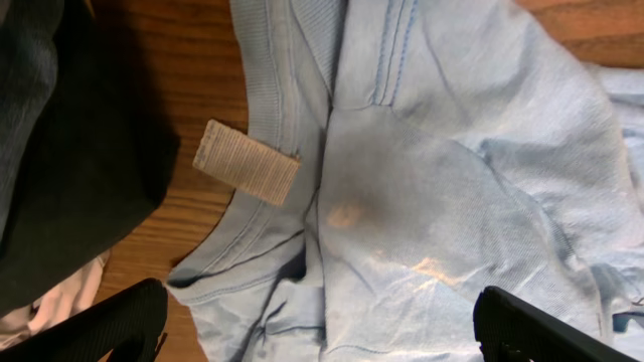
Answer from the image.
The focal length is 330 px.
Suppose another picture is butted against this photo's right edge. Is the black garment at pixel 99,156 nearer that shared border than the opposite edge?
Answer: No
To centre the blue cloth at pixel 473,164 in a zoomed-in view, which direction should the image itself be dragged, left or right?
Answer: Left
